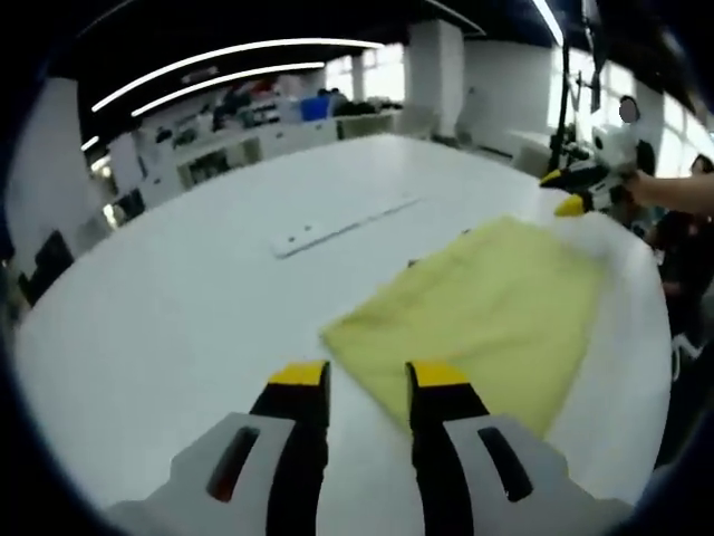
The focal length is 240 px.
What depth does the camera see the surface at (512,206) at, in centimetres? 40.5
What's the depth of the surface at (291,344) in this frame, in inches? 7.9
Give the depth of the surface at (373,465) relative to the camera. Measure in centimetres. 11.8
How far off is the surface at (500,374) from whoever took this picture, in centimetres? 16.1
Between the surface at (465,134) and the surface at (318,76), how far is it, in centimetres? 468.2
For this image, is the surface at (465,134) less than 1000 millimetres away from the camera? no
